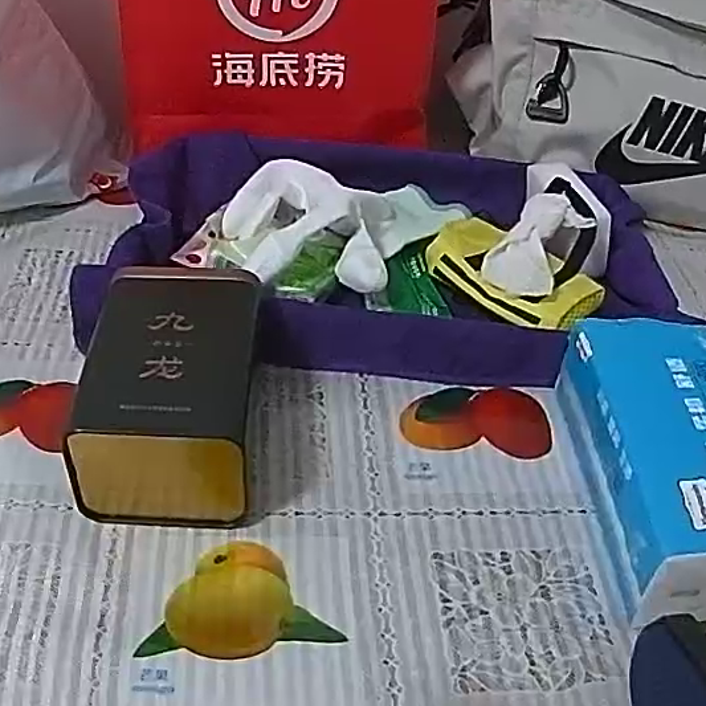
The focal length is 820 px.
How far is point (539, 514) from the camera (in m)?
0.390
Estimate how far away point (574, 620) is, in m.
0.344
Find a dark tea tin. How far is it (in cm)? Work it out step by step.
Location: (167, 396)
Endpoints: (76, 390), (251, 401)
Size in pixels = √((251 − 76)² + (401 − 390)²) = 175 px
Physical size ≈ 7.8 cm
Distance = focal length × physical size / size in pixels = 820 × 7.8 / 175 = 36.5 cm
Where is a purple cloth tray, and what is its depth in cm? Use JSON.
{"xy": [419, 360], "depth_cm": 44.9}
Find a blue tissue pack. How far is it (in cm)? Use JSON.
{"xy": [688, 457], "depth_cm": 33.8}
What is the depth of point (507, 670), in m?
0.322
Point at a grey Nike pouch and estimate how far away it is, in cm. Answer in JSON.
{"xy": [655, 105], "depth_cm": 55.0}
